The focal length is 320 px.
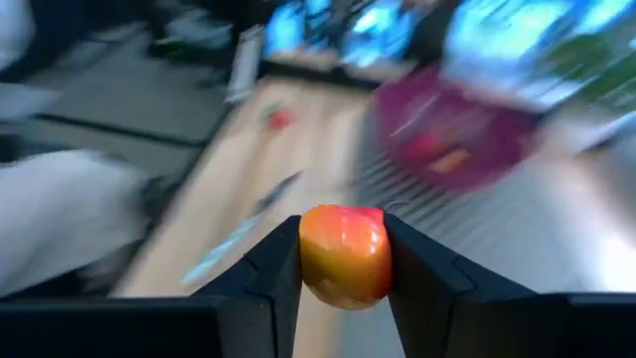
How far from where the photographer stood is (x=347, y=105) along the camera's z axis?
0.68 metres

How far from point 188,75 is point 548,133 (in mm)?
1928

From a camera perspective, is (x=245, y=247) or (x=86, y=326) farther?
(x=245, y=247)

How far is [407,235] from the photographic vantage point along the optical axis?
0.286 feet

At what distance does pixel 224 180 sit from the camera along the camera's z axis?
0.49 metres

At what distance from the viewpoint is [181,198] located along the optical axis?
1.493 ft

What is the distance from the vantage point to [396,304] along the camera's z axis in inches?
3.47

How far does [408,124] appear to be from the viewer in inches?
13.34

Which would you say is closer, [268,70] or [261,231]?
[261,231]

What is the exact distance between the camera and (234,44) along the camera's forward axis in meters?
0.78

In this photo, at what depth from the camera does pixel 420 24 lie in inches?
24.89

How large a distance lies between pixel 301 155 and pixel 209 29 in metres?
0.43

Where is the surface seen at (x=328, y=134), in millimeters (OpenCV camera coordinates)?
(22, -78, 602)

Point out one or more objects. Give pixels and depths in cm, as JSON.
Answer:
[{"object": "small red-orange toy fruit", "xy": [344, 253], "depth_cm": 8.5}]

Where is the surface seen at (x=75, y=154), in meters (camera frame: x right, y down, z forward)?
(-0.433, -0.040, 0.576)

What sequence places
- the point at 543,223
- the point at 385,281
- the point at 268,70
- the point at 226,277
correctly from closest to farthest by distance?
the point at 226,277
the point at 385,281
the point at 543,223
the point at 268,70

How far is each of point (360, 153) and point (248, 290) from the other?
1.005ft

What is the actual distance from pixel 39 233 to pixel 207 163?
0.33m
